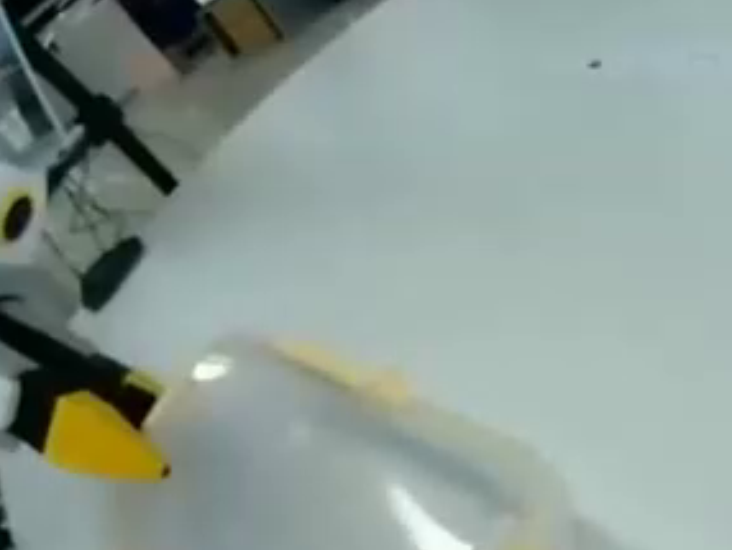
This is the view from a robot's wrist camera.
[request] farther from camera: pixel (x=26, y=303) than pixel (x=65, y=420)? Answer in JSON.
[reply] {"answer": true}
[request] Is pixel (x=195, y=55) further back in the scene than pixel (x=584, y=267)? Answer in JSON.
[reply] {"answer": true}
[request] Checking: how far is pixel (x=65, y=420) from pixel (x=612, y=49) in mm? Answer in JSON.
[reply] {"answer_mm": 443}
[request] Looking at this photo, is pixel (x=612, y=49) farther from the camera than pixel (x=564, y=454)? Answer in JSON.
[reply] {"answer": true}
